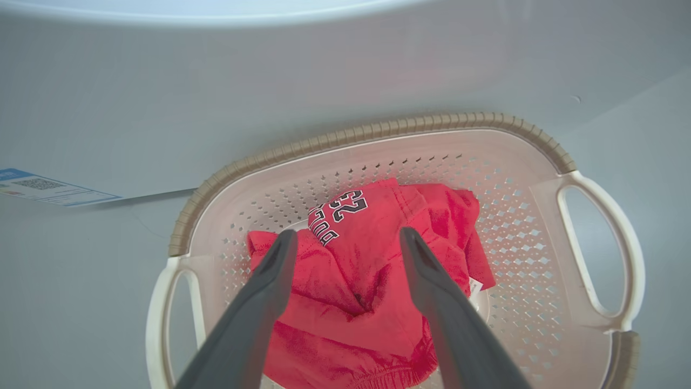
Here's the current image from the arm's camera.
lens-to-pixel (141,312) distance ... 22.5 centimetres
